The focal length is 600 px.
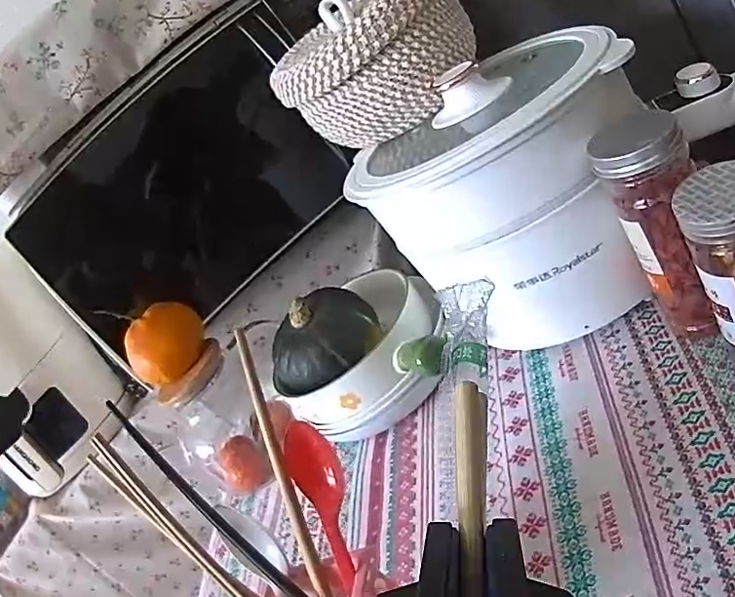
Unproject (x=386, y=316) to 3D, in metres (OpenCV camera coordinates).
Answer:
(0.016, 0.015, 0.508)

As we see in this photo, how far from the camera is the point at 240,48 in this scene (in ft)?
1.954

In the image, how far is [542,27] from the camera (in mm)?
650

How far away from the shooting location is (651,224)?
12.43 inches

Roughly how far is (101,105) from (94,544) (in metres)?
0.541

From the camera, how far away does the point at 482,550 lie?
0.105m

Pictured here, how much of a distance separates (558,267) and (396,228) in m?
0.115

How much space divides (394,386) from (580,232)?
188 mm

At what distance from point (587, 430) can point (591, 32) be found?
0.289 metres

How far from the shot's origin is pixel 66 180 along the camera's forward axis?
56.8 cm

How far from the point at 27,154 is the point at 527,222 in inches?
18.82

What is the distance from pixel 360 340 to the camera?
0.486m

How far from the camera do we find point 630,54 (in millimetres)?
328

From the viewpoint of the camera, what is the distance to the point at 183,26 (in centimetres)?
55.2

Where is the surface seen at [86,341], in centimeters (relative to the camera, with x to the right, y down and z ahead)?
(-36.6, 4.4, 71.8)

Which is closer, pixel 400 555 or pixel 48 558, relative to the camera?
pixel 400 555

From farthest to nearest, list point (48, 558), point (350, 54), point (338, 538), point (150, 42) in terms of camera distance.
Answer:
point (48, 558) > point (150, 42) > point (350, 54) > point (338, 538)

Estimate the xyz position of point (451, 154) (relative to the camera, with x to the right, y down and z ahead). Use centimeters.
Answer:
(4.9, -8.8, 35.6)

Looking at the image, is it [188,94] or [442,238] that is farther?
[188,94]

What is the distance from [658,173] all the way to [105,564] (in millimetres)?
785

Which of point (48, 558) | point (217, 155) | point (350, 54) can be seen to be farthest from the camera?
point (48, 558)

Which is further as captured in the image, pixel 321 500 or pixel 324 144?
pixel 324 144

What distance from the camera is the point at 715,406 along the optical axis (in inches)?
12.03
